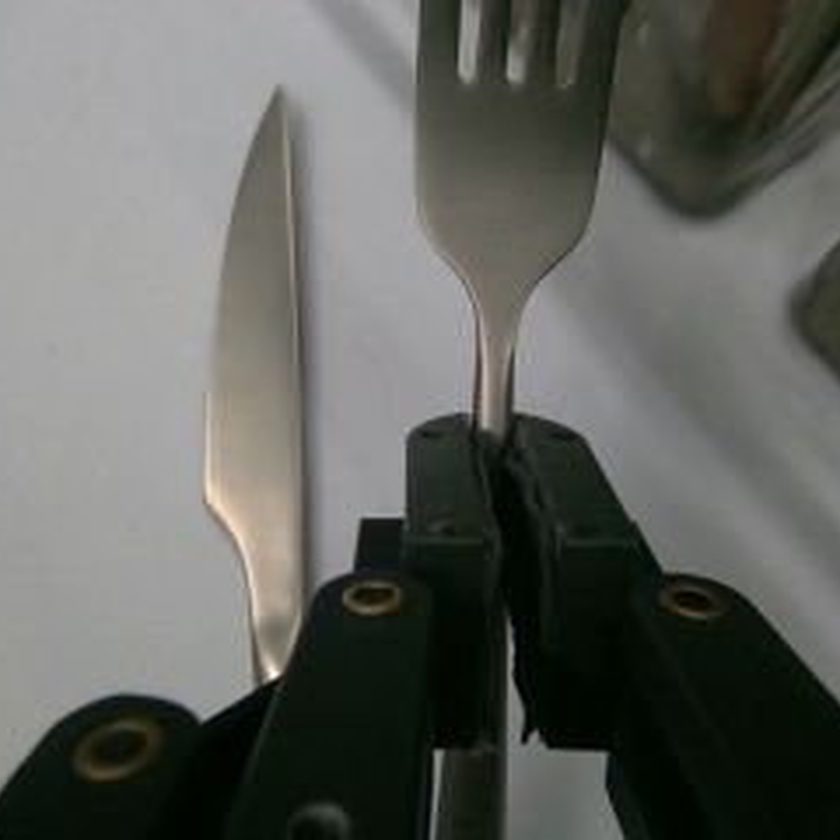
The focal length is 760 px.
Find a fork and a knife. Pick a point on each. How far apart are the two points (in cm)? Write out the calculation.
Fork: pixel (509, 166), depth ≈ 9.7 cm
Knife: pixel (257, 404), depth ≈ 16.4 cm
Gap across the image ≈ 5.4 cm
Depth gap = 16.4 − 9.7 = 6.7 cm
Straight-line distance = √(gap across the image² + depth gap²) = √(5.4² + 6.7²) = 8.6 cm
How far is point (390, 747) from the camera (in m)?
0.05
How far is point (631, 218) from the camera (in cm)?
16.7
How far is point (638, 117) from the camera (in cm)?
15.6
